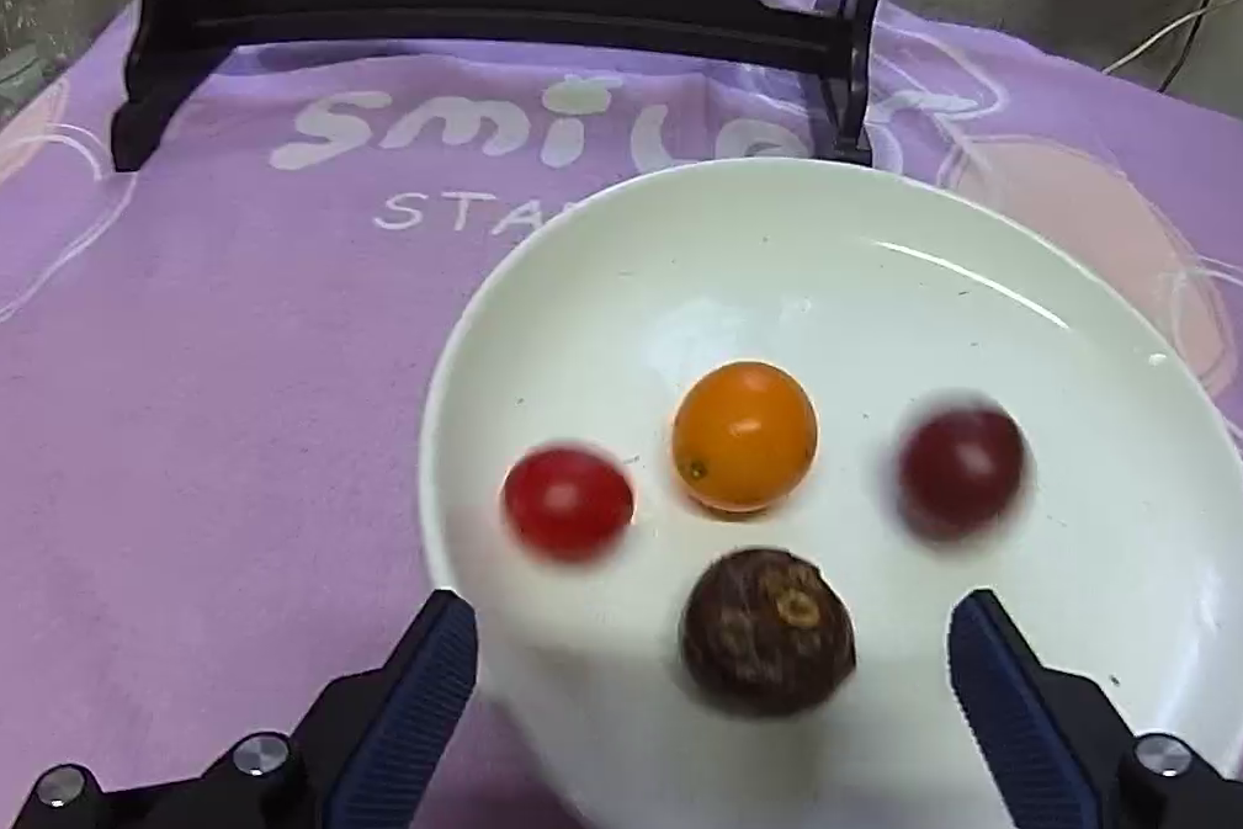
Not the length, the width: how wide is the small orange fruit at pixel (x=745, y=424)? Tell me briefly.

Maybe 0.037 metres.

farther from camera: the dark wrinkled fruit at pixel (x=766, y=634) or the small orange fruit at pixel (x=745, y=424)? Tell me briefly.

It's the small orange fruit.

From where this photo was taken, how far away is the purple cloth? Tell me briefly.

Its depth is about 0.173 metres.

